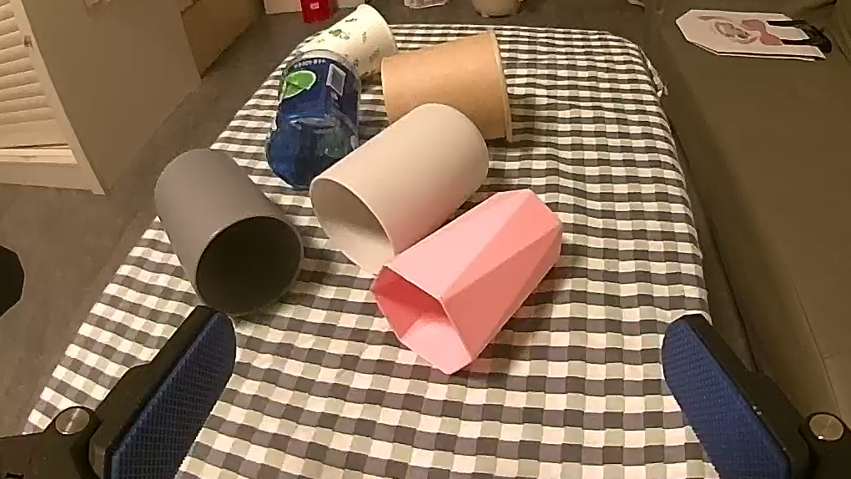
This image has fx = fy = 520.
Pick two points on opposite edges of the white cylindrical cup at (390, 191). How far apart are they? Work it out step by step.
True span ~ 11.9 cm
Opposite edges: (328, 238), (476, 128)
Apparent span = sqrt((476 - 328)**2 + (238 - 128)**2) = 184 px
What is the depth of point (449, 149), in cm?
31.1
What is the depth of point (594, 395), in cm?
23.3
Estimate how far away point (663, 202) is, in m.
0.341
